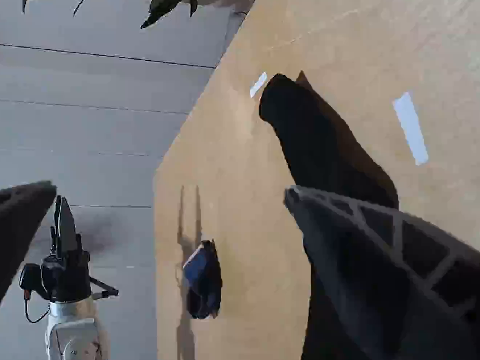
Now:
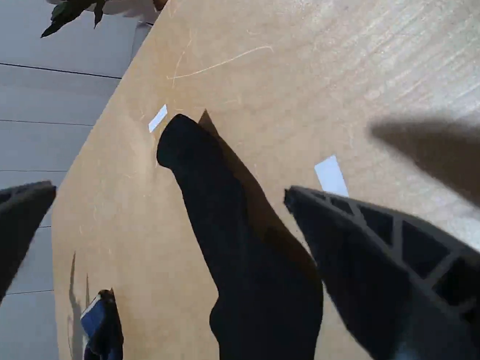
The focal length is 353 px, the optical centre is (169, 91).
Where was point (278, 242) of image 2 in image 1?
[363, 173]
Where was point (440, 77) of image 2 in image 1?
out of view
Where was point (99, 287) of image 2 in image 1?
[203, 237]
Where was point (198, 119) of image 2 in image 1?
[295, 78]
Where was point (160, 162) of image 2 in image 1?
[262, 118]
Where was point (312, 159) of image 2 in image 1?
[392, 99]
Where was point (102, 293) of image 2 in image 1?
[204, 242]
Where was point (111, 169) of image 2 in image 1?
[214, 135]
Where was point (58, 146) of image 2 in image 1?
[155, 132]
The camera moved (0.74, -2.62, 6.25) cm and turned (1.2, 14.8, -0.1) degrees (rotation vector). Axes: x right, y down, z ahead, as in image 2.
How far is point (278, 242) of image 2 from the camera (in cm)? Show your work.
In image 1: (363, 173)
Lens distortion: too large to triangulate
Estimated depth ≈ 20.3 cm
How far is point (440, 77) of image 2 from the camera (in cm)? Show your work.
In image 1: out of view, so can't triangulate
Estimated depth ≈ 13.1 cm
